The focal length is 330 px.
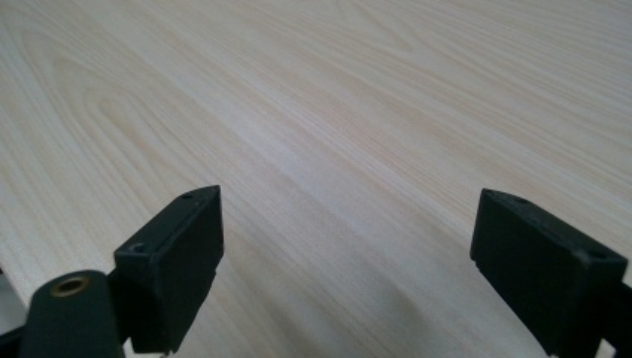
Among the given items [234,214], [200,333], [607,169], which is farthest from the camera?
[607,169]

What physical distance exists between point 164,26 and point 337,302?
0.696 feet

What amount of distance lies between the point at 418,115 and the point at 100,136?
0.554 ft

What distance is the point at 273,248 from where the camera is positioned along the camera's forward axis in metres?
0.134

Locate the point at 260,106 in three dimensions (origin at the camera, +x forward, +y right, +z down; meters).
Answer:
(0.181, -0.031, -0.040)

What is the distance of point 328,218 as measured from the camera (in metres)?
0.143

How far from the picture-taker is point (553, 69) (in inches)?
8.51

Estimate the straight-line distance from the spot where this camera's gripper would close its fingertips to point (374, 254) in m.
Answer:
0.037

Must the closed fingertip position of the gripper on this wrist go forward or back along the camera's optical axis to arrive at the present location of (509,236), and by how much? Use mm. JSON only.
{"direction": "back", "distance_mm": 33}

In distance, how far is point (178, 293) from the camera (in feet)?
0.225

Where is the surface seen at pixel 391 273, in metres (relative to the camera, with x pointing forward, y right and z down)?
(0.130, 0.031, 0.038)

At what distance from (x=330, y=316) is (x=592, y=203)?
0.451 ft

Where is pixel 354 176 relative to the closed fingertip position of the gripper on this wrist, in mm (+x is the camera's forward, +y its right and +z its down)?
(44, 10, -7)

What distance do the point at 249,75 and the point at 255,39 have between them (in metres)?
0.037

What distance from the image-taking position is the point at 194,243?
0.076 meters

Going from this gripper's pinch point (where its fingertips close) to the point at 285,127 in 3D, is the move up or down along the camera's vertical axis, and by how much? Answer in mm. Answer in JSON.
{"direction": "up", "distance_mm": 34}

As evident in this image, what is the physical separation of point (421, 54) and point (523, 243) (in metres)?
0.174

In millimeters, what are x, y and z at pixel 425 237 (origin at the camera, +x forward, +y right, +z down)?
(140, 48, 26)

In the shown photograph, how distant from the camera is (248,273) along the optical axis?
0.128 meters

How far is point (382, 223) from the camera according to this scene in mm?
143

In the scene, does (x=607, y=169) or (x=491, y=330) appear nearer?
(x=491, y=330)

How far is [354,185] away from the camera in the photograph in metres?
0.153

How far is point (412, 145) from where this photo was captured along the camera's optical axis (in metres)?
0.170

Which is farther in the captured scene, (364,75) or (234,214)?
(364,75)

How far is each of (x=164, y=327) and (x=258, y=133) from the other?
118mm

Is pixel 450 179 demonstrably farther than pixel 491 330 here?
Yes

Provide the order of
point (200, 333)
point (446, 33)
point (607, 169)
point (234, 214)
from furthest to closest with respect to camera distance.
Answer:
1. point (446, 33)
2. point (607, 169)
3. point (234, 214)
4. point (200, 333)
